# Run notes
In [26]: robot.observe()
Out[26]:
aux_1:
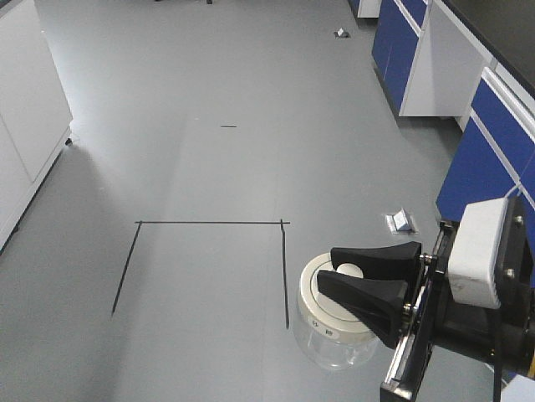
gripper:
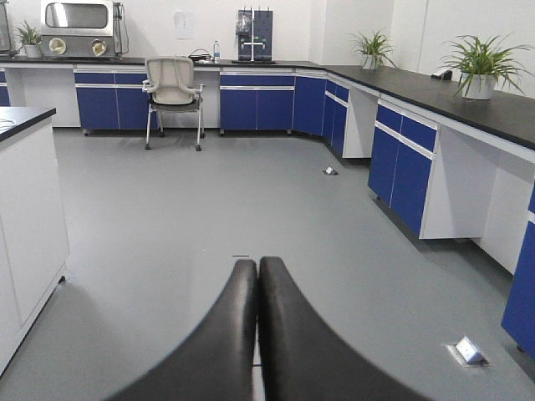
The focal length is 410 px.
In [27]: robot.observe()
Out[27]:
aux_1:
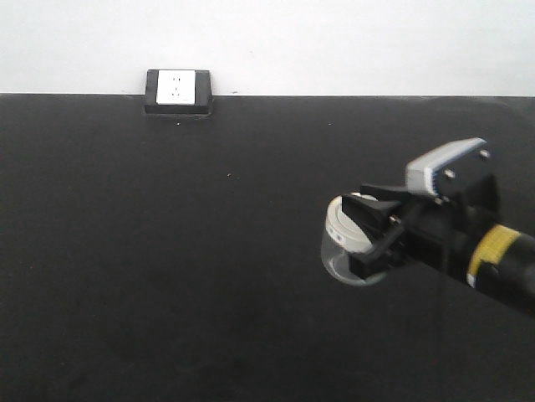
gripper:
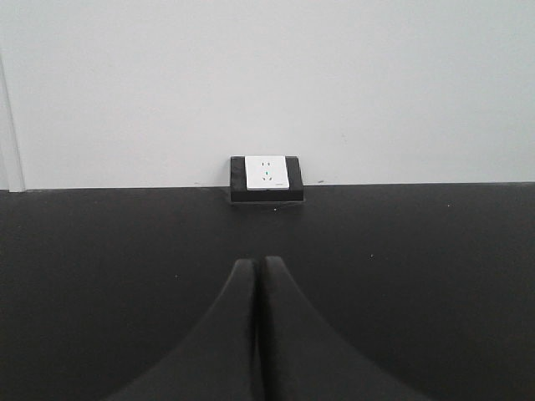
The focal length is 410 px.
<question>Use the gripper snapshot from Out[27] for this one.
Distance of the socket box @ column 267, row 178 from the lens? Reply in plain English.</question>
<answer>The socket box @ column 267, row 178 has a depth from the camera of 82 centimeters.</answer>
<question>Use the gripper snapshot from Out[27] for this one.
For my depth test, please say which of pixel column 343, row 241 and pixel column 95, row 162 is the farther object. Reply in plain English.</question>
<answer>Between pixel column 343, row 241 and pixel column 95, row 162, the more distant from the lens is pixel column 95, row 162.</answer>
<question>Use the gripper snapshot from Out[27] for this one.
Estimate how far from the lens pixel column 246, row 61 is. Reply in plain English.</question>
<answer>From the lens, pixel column 246, row 61 is about 80 centimeters away.</answer>
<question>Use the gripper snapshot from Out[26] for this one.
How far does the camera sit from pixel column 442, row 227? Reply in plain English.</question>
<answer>The depth of pixel column 442, row 227 is 219 centimeters.</answer>
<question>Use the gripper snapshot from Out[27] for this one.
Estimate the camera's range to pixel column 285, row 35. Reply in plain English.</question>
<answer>Pixel column 285, row 35 lies at roughly 79 centimeters from the camera.</answer>
